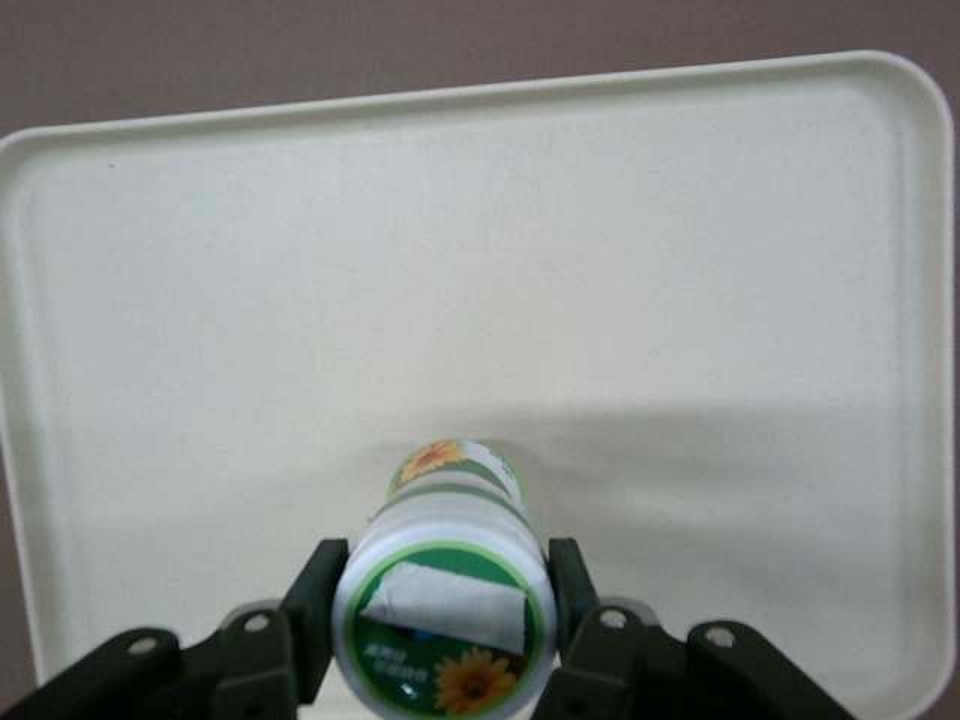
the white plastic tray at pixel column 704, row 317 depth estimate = 234 mm
